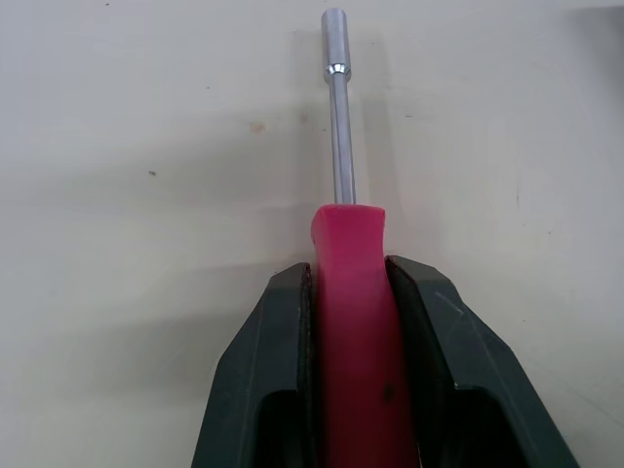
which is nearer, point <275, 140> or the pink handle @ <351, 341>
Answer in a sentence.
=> The nearer one is the pink handle @ <351, 341>.
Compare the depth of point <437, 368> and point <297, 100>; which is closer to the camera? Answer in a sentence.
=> Point <437, 368> is nearer the lens.
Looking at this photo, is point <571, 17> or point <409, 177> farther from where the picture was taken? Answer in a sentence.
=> The farther one is point <571, 17>.
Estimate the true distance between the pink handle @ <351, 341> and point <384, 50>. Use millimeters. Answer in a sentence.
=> My estimate is 107 mm.
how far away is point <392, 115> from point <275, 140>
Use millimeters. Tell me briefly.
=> Around 40 mm.
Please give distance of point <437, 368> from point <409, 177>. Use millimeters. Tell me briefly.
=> roughly 69 mm
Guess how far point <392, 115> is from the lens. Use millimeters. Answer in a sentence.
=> It's 127 mm away.
